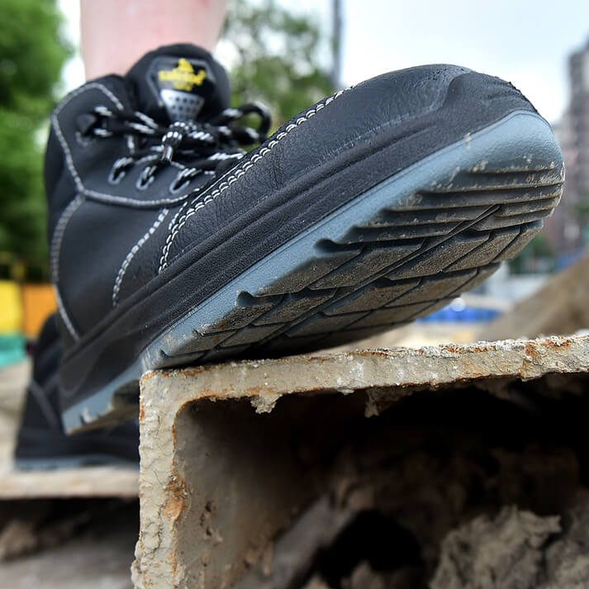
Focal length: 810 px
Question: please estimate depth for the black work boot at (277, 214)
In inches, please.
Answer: Around 14.1 in.

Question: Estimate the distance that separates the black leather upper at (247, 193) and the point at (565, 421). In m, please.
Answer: Close to 0.426 m.

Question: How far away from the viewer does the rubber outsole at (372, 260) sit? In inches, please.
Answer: 14.0 in or so.

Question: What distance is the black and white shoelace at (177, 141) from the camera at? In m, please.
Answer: It's roughly 0.468 m from the lens.

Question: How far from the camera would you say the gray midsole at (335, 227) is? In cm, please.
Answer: Depth: 34.2 cm.

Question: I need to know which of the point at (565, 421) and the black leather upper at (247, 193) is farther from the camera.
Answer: Farther: the point at (565, 421)

